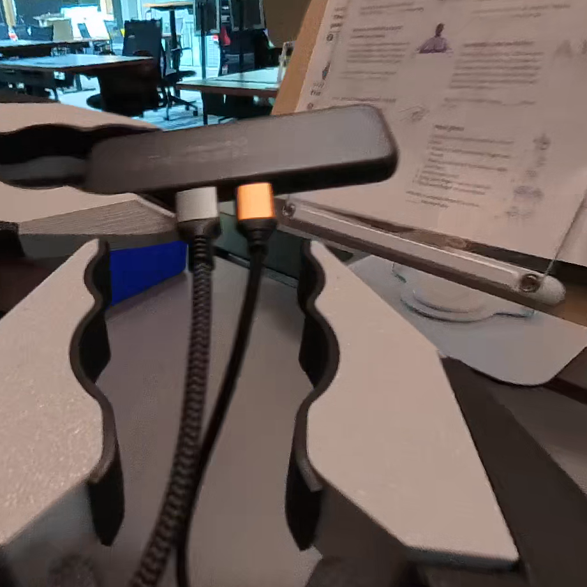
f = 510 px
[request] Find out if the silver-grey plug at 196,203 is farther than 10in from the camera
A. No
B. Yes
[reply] A. No
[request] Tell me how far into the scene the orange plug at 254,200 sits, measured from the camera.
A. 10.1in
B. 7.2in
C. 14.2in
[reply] B. 7.2in
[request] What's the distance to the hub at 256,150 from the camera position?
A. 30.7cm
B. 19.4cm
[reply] B. 19.4cm
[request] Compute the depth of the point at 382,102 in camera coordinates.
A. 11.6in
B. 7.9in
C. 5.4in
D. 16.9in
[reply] D. 16.9in
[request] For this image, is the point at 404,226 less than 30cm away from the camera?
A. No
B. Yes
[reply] A. No
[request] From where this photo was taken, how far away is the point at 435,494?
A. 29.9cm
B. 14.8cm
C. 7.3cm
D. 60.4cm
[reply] C. 7.3cm
